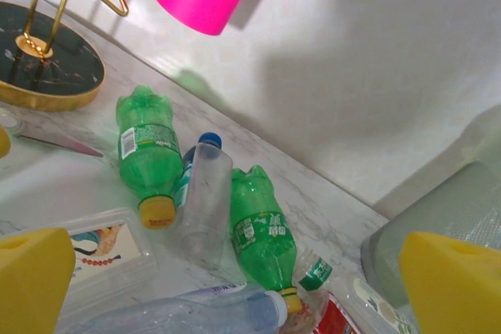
Sweeping left in the camera image, does the gripper travel toward or away from the scissors?
Toward.
Should someone behind the camera, looking the same way, grab the scissors with their left or right hand to avoid reaching across their body?
Left.
